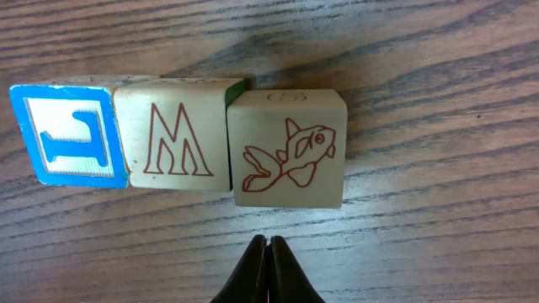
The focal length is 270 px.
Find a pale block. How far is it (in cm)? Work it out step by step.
Location: (287, 123)
Endpoints: (230, 148), (344, 148)
Size in the image = 344 - 230 = 114 px
Real size: about 3.0 cm
Depth = focal length * real size / size in the image = 270 * 3.0 / 114 = 7.1 cm
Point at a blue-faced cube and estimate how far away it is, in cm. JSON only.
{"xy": [62, 106], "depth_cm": 7.3}
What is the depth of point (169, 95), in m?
0.069
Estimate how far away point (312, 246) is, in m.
0.118
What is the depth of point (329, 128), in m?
0.068
